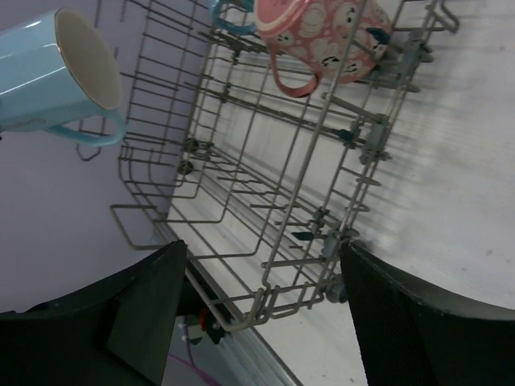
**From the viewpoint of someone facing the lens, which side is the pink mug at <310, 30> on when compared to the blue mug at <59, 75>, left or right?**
left

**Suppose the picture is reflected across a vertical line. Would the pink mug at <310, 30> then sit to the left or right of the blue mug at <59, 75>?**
left

